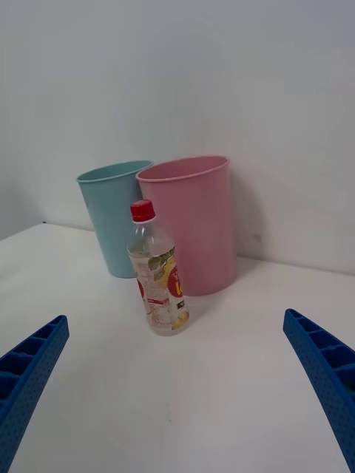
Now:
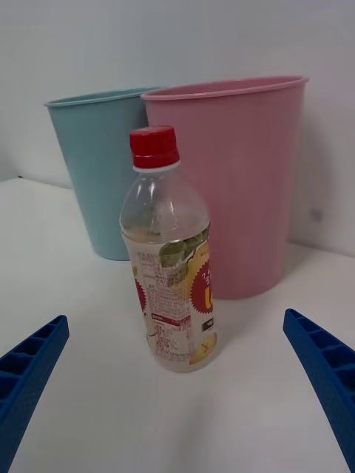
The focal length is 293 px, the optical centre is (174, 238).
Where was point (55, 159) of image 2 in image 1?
[74, 207]
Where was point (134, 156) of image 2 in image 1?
[133, 216]
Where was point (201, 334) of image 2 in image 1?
[177, 310]
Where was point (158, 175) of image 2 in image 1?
[145, 224]
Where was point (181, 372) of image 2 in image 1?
[167, 336]
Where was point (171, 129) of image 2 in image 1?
[150, 202]
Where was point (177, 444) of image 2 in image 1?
[164, 367]
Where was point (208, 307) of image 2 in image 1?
[178, 294]
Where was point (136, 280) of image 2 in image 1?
[138, 279]
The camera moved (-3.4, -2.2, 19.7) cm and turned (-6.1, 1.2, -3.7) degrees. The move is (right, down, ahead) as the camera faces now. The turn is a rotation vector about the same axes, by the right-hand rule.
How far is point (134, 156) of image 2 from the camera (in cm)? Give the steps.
Match in image 1: (133, 216)
Lens distortion: small
With the camera's turn undone = (133, 216) rotated by (6.1, -1.2, 3.7) degrees = (129, 181)
Shift in y = 181 - 156 = 25 px
Pixels from centre = 181 - 238 = -57 px
Depth = (focal length * move down - pixels from centre * move ahead) / shift = (293 * (-2.2) - (-57) * 19.7) / 25 = (-644.6 - (-1122.9)) / 25 = 478.3 / 25 = 19.1 cm
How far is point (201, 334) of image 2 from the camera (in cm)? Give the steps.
Match in image 1: (177, 310)
Lens distortion: small
With the camera's turn undone = (177, 310) rotated by (6.1, -1.2, 3.7) degrees = (167, 278)
Shift in y = 278 - 334 = -56 px
Pixels from centre = 278 - 238 = 40 px
Depth = (focal length * move down - pixels from centre * move ahead) / shift = (293 * (-2.2) - 40 * 19.7) / (-56) = (-644.6 - 788) / (-56) = -1432.6 / (-56) = 25.6 cm
